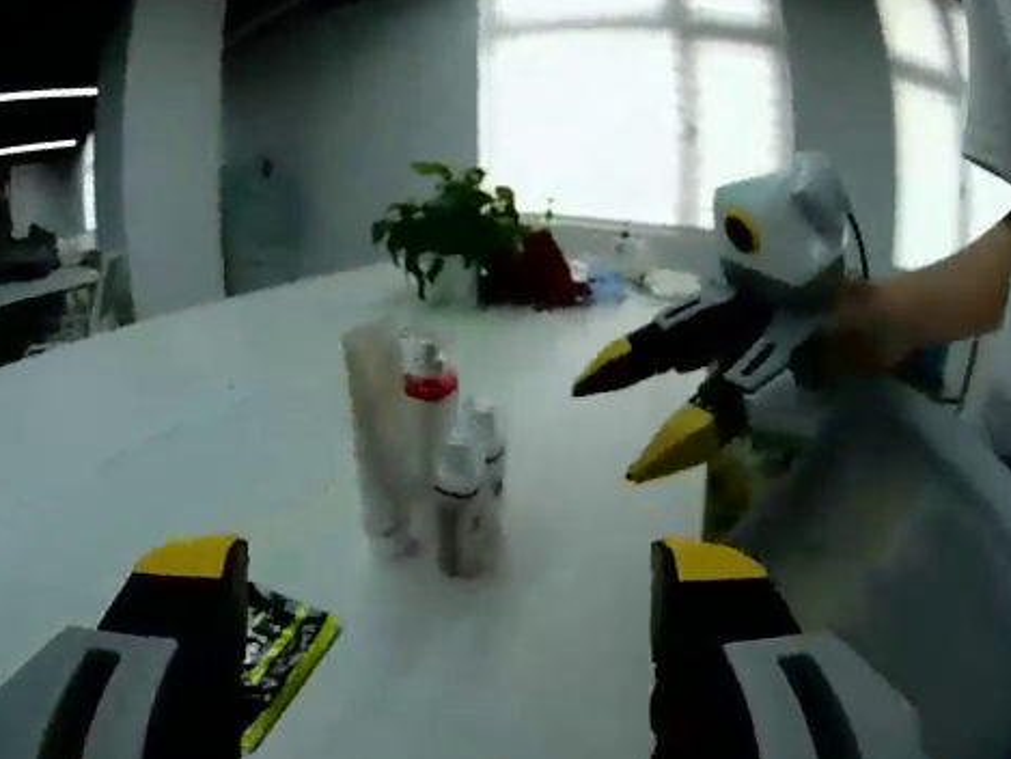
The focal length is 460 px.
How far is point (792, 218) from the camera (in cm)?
17.6
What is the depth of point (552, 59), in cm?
222.8
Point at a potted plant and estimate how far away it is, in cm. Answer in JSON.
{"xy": [445, 238], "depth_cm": 103.1}
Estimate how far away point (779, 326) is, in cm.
20.1
